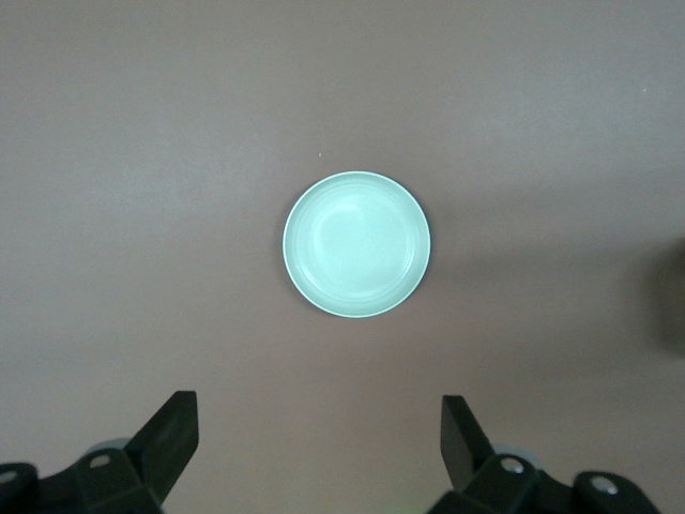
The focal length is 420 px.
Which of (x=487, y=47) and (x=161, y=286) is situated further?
(x=161, y=286)

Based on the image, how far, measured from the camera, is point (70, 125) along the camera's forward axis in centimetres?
52.9

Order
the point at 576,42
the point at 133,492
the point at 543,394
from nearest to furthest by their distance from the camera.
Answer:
the point at 133,492 → the point at 576,42 → the point at 543,394

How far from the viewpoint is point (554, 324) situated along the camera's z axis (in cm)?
55.4

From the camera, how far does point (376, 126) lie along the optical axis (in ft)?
1.708

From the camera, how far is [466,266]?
544mm

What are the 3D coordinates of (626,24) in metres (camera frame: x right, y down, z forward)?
(0.334, -0.283, 0.491)

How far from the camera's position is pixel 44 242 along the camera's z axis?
55.4cm

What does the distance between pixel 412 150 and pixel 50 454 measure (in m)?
0.673

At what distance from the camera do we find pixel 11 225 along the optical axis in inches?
21.73

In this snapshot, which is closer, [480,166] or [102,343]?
[480,166]

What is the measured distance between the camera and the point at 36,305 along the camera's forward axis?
0.568 meters

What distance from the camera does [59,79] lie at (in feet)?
1.708

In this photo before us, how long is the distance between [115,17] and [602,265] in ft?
2.263

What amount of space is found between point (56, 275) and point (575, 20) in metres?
0.738

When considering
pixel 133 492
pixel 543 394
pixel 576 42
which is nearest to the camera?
pixel 133 492

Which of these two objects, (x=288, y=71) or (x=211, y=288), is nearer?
(x=288, y=71)

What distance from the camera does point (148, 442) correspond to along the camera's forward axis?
111mm

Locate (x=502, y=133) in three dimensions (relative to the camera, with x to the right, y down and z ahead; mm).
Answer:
(195, -161, 514)

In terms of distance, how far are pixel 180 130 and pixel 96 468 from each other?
0.505 meters

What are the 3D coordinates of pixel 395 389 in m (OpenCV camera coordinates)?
(0.069, 0.175, 0.573)

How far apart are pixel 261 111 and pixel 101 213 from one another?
25.2 centimetres

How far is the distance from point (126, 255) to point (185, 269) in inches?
3.19
